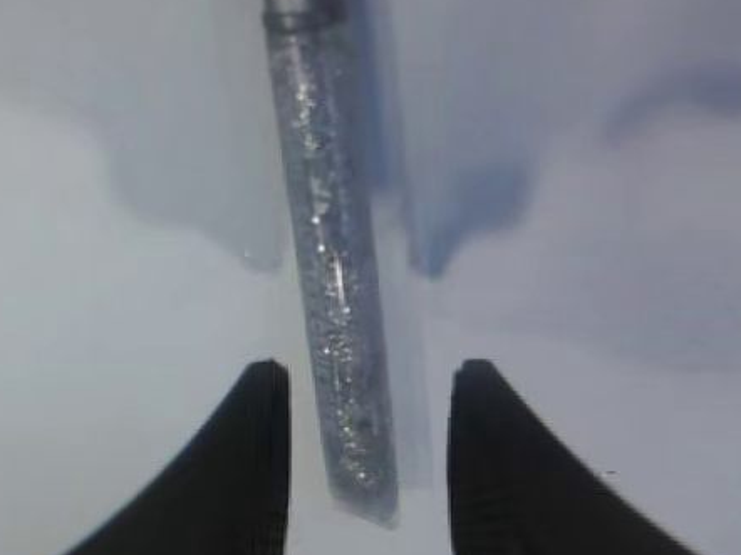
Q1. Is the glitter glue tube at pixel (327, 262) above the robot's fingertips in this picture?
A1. Yes.

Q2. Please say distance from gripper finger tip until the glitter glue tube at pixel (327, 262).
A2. Looks like 31 millimetres.

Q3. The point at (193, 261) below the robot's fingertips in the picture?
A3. No.

